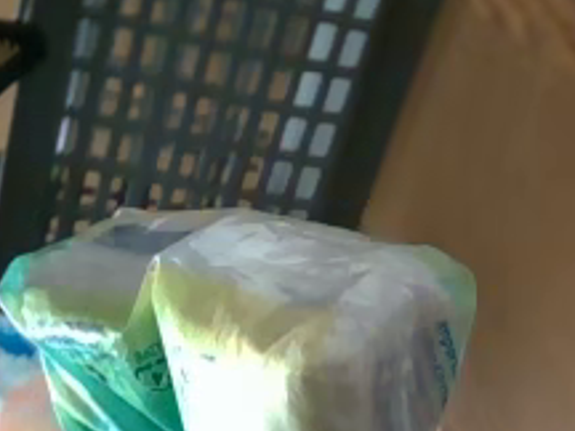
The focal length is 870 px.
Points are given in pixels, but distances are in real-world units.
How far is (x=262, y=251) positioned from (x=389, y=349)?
2.1 cm

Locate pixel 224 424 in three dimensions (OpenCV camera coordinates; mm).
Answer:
(-5, 18, 73)

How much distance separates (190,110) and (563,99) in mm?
287

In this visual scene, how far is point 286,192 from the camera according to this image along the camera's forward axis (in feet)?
2.187

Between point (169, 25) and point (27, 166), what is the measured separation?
0.143 m

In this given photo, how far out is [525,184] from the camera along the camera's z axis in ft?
1.436

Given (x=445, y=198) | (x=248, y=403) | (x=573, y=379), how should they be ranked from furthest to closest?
(x=445, y=198), (x=573, y=379), (x=248, y=403)

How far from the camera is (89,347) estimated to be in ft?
0.314

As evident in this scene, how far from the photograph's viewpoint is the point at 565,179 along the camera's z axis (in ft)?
1.315

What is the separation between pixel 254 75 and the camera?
0.619 metres

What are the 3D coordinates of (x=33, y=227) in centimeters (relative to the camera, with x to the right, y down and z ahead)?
(-18.8, 0.9, 63.9)

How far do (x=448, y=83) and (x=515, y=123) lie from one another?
116 mm

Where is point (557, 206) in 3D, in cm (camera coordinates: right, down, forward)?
(12.6, -0.4, 40.4)

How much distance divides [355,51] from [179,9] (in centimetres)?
13.1

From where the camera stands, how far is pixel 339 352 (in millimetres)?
69

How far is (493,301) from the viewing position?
0.443m

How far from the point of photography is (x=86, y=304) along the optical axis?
0.318 ft

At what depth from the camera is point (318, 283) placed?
0.080 meters

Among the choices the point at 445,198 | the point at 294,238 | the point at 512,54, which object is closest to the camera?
the point at 294,238

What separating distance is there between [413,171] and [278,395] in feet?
1.762

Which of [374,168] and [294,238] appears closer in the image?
[294,238]

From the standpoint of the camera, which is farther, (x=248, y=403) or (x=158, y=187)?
(x=158, y=187)

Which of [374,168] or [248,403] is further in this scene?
[374,168]
